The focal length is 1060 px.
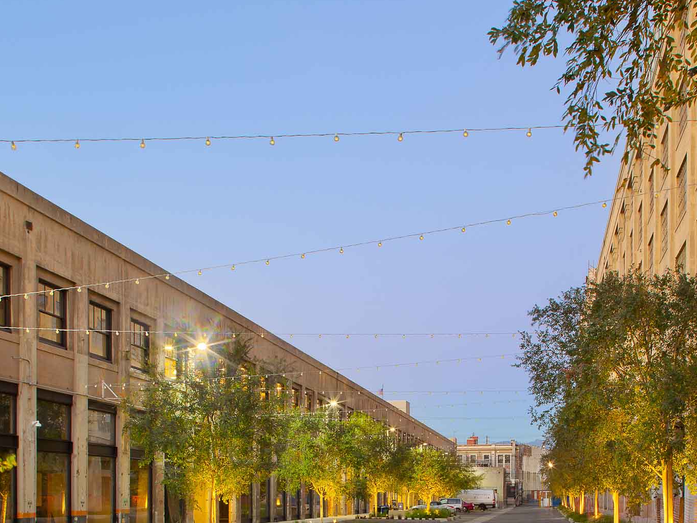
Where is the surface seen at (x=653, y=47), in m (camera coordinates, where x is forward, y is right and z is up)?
(7.77, 2.24, 1.57)

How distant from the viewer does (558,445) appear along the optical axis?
46.7 m

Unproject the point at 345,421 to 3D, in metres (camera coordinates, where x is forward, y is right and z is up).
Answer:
(66.26, -0.19, -10.05)

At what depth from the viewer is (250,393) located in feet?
124

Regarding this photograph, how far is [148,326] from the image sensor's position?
43424mm

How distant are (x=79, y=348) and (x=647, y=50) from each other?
31512 millimetres

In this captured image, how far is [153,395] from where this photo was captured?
127ft

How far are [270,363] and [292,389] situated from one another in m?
5.39

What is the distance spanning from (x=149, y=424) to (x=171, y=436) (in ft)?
8.23

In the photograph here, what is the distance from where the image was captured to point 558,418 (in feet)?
101

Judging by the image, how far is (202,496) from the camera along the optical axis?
39.0 metres

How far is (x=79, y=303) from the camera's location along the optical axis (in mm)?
37232

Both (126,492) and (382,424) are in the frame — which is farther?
(382,424)

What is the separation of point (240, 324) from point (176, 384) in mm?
19417

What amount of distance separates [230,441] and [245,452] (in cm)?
77

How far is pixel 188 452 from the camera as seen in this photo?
120 feet

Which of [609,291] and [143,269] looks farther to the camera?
[143,269]

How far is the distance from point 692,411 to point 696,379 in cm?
79

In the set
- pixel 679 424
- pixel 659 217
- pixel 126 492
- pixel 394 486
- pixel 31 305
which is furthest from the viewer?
pixel 394 486

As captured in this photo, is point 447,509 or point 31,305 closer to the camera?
point 31,305

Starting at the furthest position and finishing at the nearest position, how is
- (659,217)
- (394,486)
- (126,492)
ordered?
(394,486) → (659,217) → (126,492)

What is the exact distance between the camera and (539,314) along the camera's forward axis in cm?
2788

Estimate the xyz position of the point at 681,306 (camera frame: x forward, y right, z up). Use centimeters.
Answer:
(2167, 690, -94)
